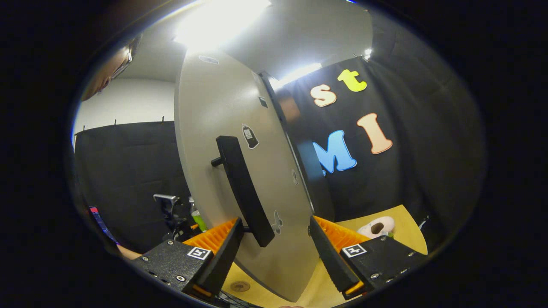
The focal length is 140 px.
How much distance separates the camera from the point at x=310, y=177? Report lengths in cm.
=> The depth is 42 cm.
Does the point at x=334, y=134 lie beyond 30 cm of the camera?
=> yes
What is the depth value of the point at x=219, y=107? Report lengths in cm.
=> 19 cm.
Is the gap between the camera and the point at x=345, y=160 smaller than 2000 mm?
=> yes
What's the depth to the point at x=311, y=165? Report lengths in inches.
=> Maybe 19 in.
